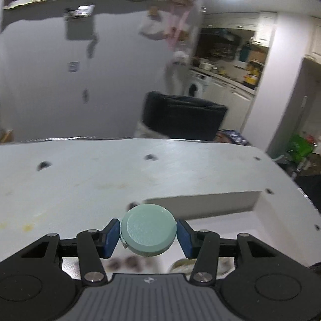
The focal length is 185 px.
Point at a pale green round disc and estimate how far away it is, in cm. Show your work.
Location: (148, 229)
Endpoints: (120, 230), (176, 230)
Size in the image = 176 − 120 = 56 px
Real size ≈ 4.1 cm
Depth = focal length × real size / size in the image = 185 × 4.1 / 56 = 13.5 cm
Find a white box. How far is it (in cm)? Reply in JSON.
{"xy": [200, 204], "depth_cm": 31.5}
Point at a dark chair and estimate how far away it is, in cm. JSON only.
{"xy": [183, 118], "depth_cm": 67.7}
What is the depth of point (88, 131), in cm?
104.0
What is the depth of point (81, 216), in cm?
28.3
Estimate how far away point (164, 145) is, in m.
0.515
